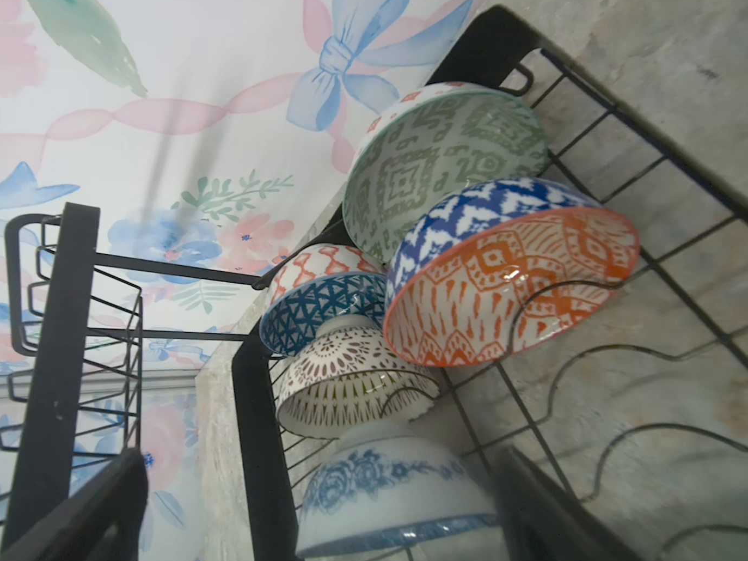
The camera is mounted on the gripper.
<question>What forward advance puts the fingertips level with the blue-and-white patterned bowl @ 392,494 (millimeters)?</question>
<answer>48</answer>
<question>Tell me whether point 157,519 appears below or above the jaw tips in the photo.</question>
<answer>below</answer>
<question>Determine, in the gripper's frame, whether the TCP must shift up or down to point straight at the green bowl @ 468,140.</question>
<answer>up</answer>
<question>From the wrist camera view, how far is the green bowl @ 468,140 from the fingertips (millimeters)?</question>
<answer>220</answer>
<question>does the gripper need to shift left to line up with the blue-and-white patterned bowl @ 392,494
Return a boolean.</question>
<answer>false</answer>
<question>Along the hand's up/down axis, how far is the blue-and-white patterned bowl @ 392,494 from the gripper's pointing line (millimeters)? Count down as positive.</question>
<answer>+87</answer>
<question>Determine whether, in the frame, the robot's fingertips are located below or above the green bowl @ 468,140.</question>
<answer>below</answer>
